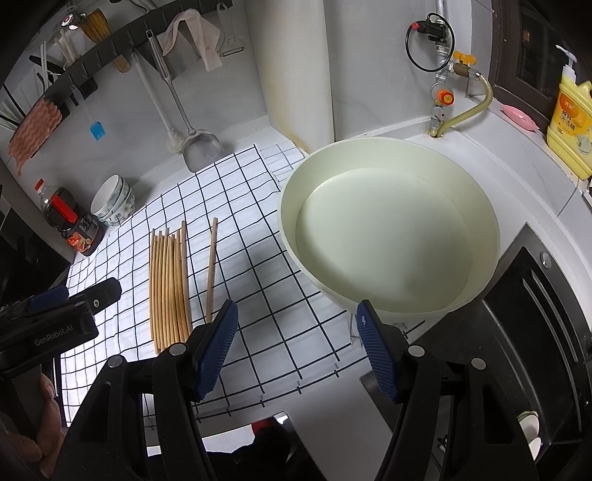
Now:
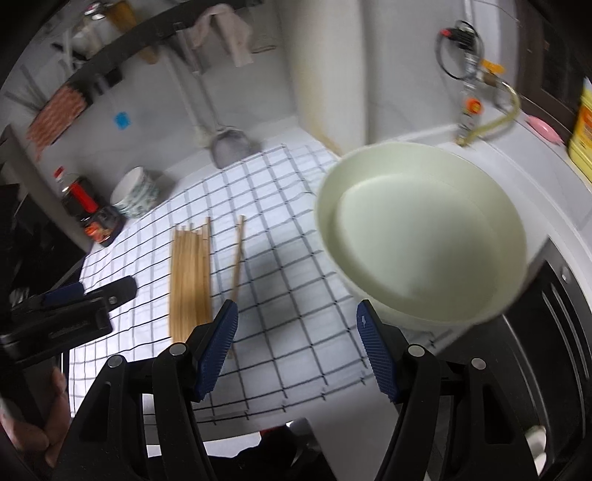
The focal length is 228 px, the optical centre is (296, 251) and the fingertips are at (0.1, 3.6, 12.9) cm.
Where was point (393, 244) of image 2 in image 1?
[361, 239]
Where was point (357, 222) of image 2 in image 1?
[324, 220]
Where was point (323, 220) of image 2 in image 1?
[289, 219]
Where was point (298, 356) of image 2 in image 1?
[273, 351]
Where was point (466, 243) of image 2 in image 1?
[437, 234]
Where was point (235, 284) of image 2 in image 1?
[210, 285]
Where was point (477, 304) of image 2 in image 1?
[452, 293]
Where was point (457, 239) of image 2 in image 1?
[427, 231]
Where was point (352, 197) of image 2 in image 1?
[319, 194]
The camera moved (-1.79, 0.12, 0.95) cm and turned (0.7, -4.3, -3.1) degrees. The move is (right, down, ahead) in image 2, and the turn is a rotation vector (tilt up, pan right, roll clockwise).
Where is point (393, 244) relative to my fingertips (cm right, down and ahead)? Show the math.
In image 1: (361, 239)
Lens distortion: too large to triangulate
Estimated depth ≈ 27.8 cm
Right of the camera ≈ 12.5 cm
Down from the camera ≈ -1.0 cm
Offset = (right, down, depth) − fingertips = (12.5, -1.0, 27.8) − (0.1, 3.6, 12.9) = (12.4, -4.6, 14.9) cm
Between the fingers? no
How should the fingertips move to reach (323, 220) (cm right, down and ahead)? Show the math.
In image 1: (289, 219)
Lens distortion: small
With the camera's turn undone = (289, 219) rotated by (-0.7, 4.3, 3.1) degrees = (308, 222)
Shift in x = 308 − 323 = -15 px
Pixels from centre = 308 − 296 = 12 px
Depth = (focal length × move right − pixels from centre × move ahead) / shift = (228 × (-1.79) − 12 × 0.95) / (-15) = (-408.12 − 11.4) / (-15) = -419.52 / (-15) = 28.0 cm
Right of the camera = (x − centre x) × depth / focal length = (323 − 296) × 28.0 / 228 = 3.3 cm
Down from the camera = (y − centre y) × depth / focal length = (220 − 251) × 28.0 / 228 = -3.8 cm
Offset = (right, down, depth) − fingertips = (3.3, -3.8, 28.0) − (0.1, 3.6, 12.9) = (3.2, -7.4, 15.1) cm
Between the fingers? no
